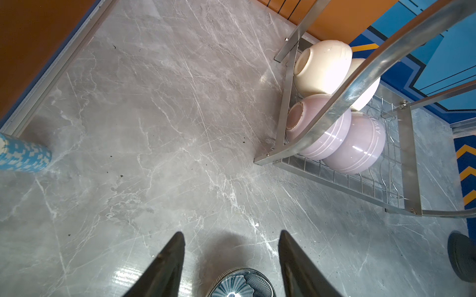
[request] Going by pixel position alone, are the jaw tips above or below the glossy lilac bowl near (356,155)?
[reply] The jaw tips appear below the glossy lilac bowl near (356,155) in the photo.
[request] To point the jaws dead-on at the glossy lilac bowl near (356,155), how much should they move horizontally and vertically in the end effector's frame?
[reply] The sideways and vertical offset from the gripper's axis to the glossy lilac bowl near (356,155) is 0.201 meters to the right and 0.047 meters down.
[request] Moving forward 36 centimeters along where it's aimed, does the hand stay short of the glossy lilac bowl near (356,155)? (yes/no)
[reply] no
